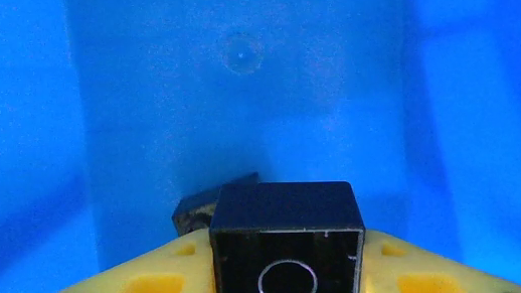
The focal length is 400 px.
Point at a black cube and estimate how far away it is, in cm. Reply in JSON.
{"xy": [287, 240], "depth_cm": 8.0}
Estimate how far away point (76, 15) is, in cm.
14.7
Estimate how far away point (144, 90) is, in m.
0.151
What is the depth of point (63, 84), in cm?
14.0
